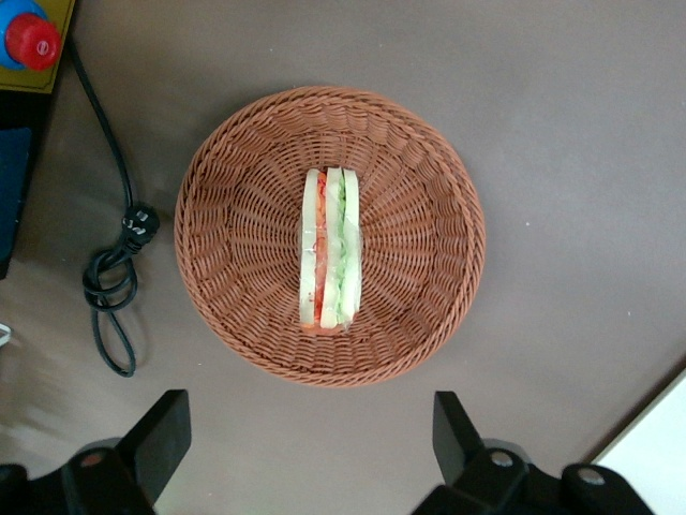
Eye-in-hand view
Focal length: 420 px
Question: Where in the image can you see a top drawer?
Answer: I can't answer that: there isn't a top drawer in the photo.

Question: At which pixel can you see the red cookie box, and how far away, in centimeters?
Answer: I'd need a view that shows the red cookie box, and this one doesn't.

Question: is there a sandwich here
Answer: yes

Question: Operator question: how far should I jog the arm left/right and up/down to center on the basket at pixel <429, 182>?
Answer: It needs 9.2 centimeters right and 8.8 centimeters up.

